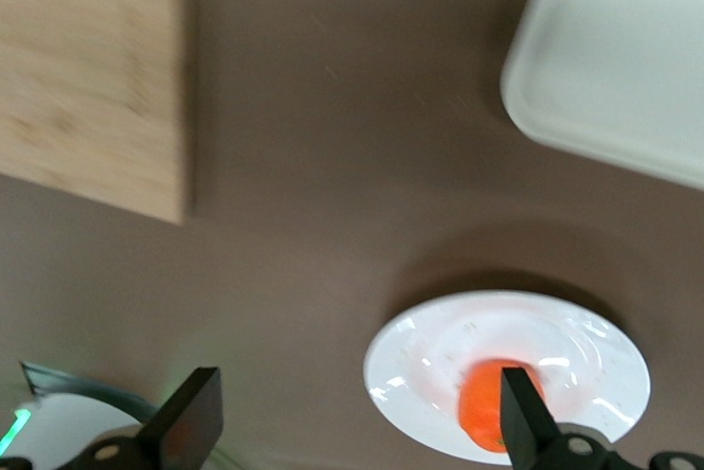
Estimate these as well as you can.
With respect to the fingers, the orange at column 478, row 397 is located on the right.
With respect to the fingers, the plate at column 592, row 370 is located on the right.
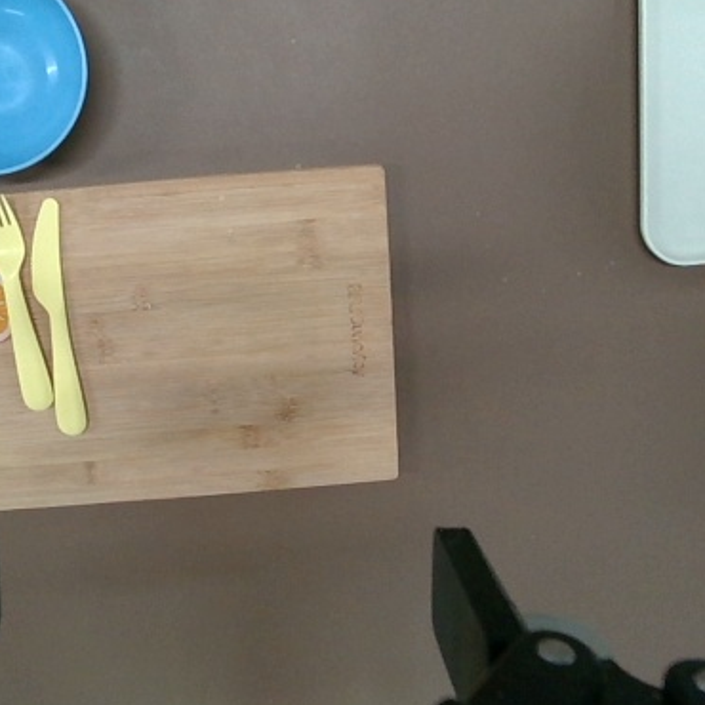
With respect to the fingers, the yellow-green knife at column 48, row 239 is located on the left.
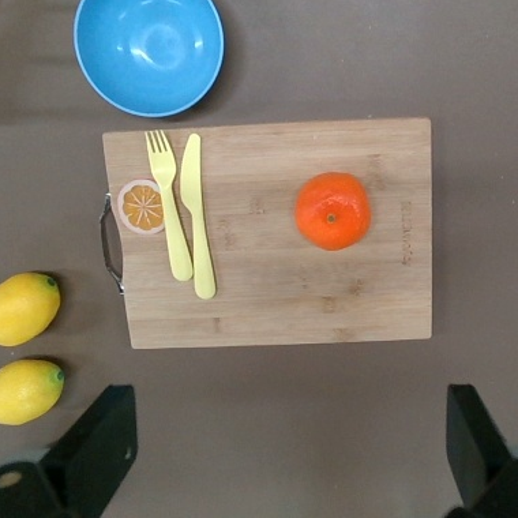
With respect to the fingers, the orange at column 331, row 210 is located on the right.
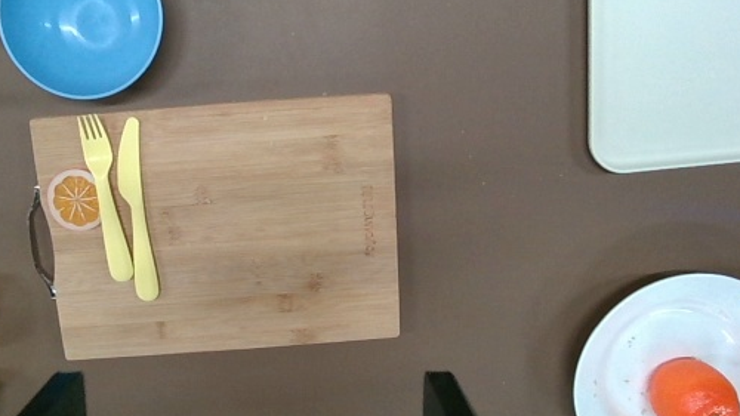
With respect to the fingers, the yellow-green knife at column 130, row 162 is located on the left.
